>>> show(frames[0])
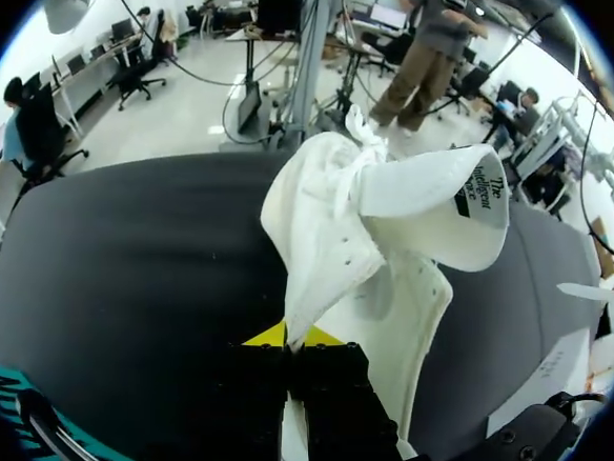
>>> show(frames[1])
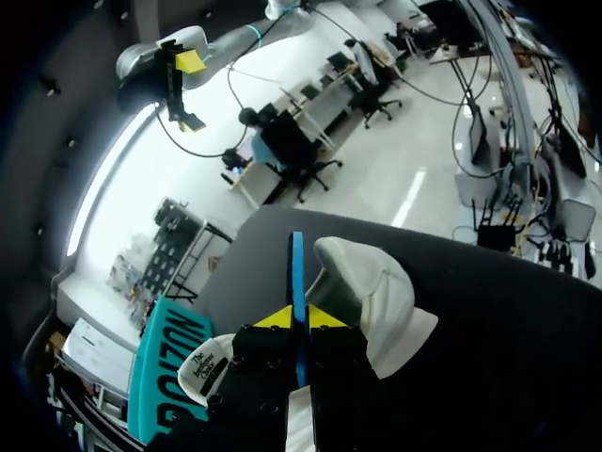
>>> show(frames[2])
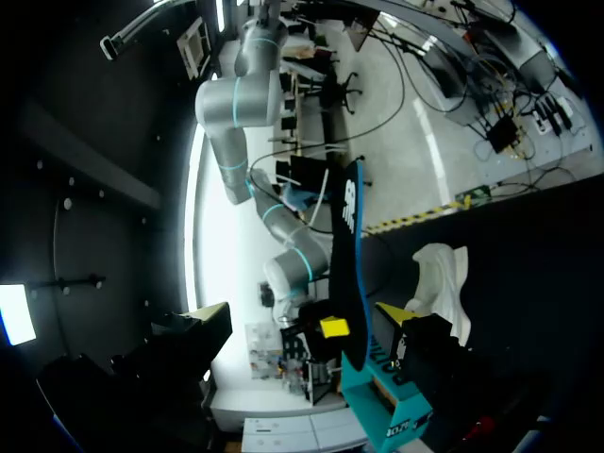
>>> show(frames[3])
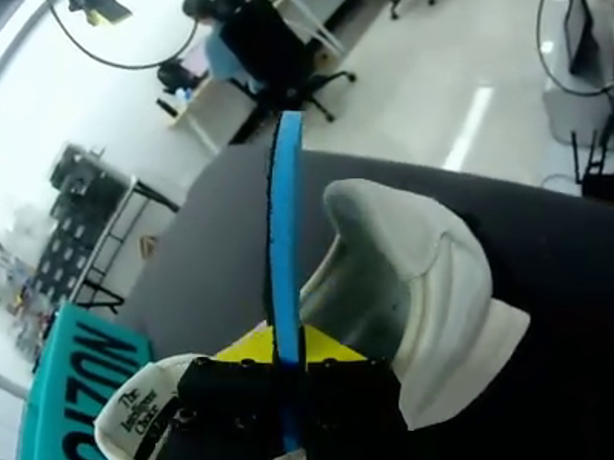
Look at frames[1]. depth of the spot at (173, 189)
236.5 cm
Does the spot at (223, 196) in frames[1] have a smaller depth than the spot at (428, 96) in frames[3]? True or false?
False
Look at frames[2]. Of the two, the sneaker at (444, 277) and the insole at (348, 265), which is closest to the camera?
The insole
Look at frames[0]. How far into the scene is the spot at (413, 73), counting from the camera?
119.6 cm
